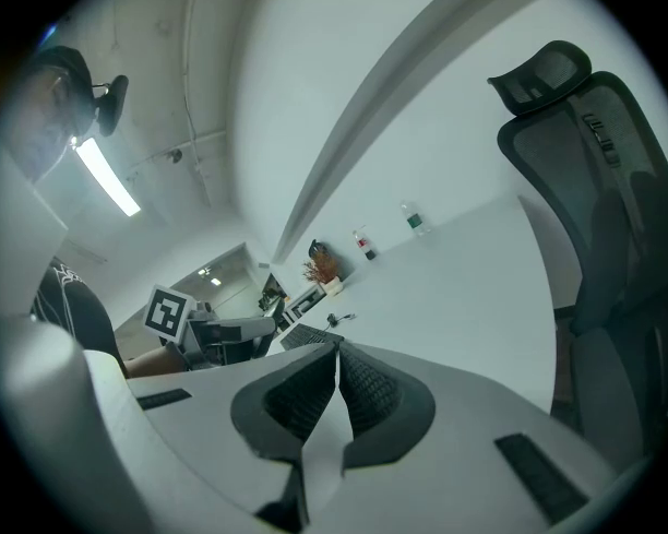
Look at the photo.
Question: How far is point 281,145 from me, looking through this camera (mm)? Leave out the unit.
Answer: 1049

Question: What's the distance to point 305,259 from the camera position (mm)? Leave out the unit.
Answer: 2202

Question: Tell me which of point 393,246 and point 231,282 sits nearer to the lens.
Answer: point 393,246

Question: Point 300,161 vs point 457,279: how much deeper into the scene is the first (mm)? Leave out the unit.
Answer: 705

Question: Tell me how far it is between point 300,161 and point 254,245. Report lengths in mm. Leave out the unit.
Answer: 2427

Question: What's the distance to point 254,245 from the camera position (mm)? Leave out the unit.
Answer: 3026

Question: Measure point 305,259 to point 281,145, straight line. Report lengths in mm. Leave out the unit.
Answer: 1409

